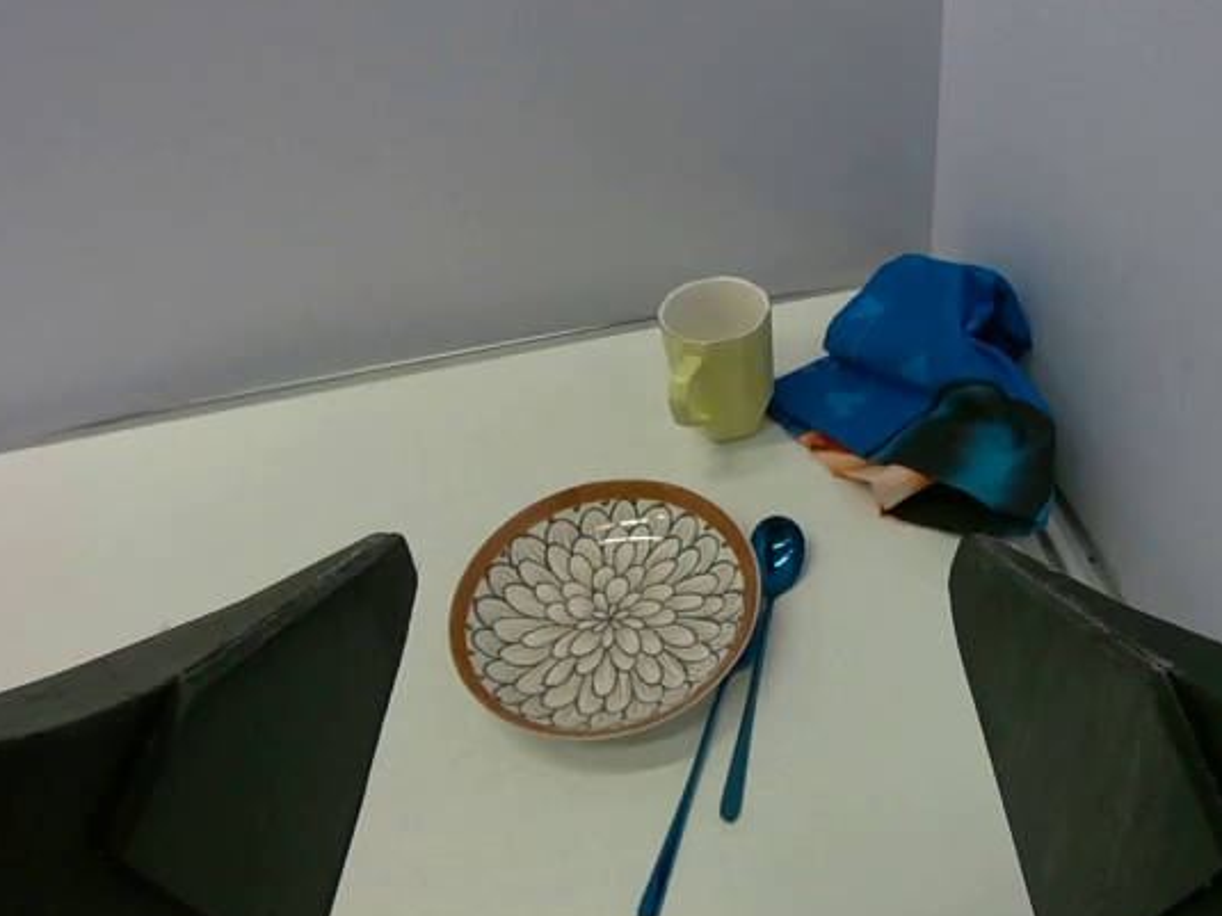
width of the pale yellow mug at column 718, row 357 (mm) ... 80
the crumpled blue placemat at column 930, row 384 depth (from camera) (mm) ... 660
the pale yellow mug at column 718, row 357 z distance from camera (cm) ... 65.0
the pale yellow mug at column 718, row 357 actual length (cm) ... 12.8
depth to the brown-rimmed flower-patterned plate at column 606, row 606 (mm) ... 617
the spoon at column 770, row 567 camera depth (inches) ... 24.1
